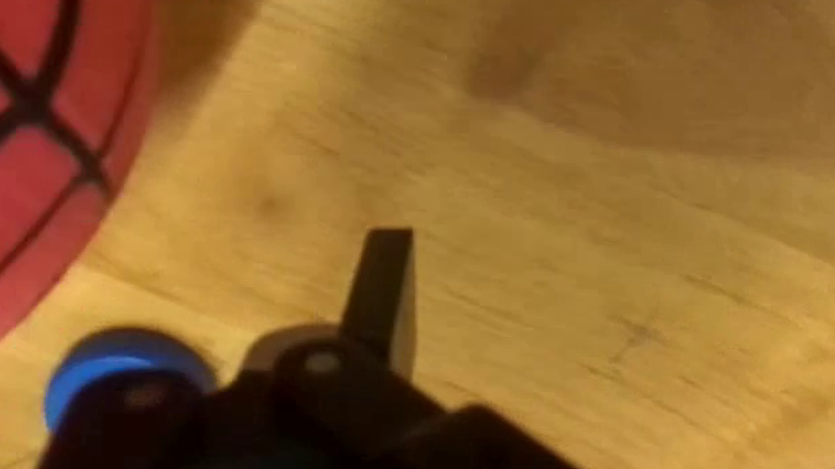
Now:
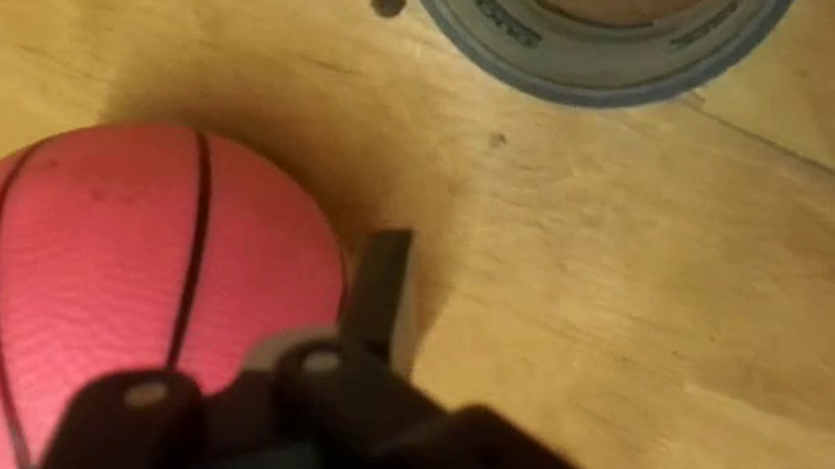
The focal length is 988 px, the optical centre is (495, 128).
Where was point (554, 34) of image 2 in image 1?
out of view
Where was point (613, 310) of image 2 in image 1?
out of view
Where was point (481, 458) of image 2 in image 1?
on the gripper
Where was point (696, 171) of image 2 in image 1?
out of view
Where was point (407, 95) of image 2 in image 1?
out of view
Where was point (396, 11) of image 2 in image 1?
out of view
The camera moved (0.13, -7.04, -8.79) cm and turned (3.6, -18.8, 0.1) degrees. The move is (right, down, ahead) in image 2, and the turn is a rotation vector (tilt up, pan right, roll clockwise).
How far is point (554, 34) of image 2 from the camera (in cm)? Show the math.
Same point in image 1: out of view, so can't triangulate
Depth by eye ≈ 24.2 cm
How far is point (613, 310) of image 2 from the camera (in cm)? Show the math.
Same point in image 1: out of view, so can't triangulate
Depth by eye ≈ 28.8 cm
